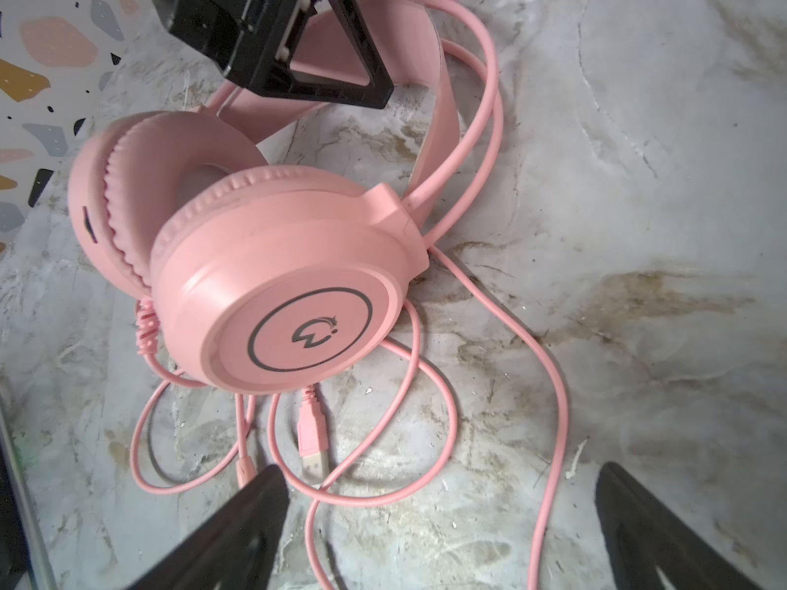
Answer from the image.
Query: With view-space z negative in front of the camera, would the pink plug seen at (313, 427) or the pink headset seen at (270, 261) have a z of greater magnitude? Pick the pink plug seen at (313, 427) or the pink headset seen at (270, 261).
a) the pink headset
b) the pink plug
Result: b) the pink plug
Query: If pixel size alone were used to judge real size, would that method underestimate or overestimate the pink headset seen at (270, 261) relative to the pink plug seen at (313, 427)?
a) overestimate
b) underestimate
Result: a) overestimate
Query: Hit the pink headset seen at (270, 261) from its right side, as seen in the image: would it move toward the picture's middle?
a) no
b) yes
Result: a) no
